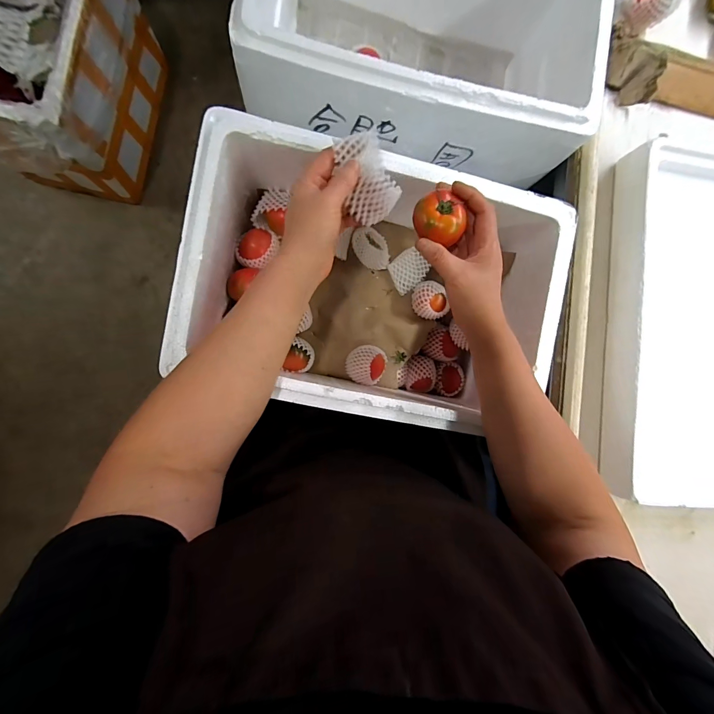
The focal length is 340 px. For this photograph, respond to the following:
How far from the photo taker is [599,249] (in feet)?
1.608

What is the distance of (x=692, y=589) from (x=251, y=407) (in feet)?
2.198

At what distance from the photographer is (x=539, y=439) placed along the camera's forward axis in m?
0.348

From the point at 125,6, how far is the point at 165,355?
1124mm

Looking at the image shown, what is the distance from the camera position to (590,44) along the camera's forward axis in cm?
42.5

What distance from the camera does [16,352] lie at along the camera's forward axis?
3.522 feet

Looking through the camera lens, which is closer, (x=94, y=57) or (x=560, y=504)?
(x=560, y=504)

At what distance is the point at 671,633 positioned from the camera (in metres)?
0.228

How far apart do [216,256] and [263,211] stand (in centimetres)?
10.8

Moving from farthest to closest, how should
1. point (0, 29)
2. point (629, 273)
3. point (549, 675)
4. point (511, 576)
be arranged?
point (0, 29) > point (629, 273) > point (511, 576) > point (549, 675)

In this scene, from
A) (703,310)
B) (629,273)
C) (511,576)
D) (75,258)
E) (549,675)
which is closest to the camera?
(549,675)

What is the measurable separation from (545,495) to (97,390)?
1265 mm

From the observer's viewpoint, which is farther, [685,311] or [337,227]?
[685,311]

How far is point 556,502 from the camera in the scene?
33.6 cm

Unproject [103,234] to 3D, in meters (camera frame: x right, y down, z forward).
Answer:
(-0.788, -0.381, 1.052)

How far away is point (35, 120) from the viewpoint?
72.7cm

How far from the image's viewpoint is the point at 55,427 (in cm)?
117.3

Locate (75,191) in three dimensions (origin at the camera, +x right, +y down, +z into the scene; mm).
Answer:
(-875, -514, 1053)

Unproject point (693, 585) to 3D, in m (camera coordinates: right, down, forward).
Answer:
(0.487, 0.331, 0.491)

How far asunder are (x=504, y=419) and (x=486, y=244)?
7.17 inches

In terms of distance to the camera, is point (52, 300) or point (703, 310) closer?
point (703, 310)

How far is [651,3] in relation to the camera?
0.452m

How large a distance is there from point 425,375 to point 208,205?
379 mm
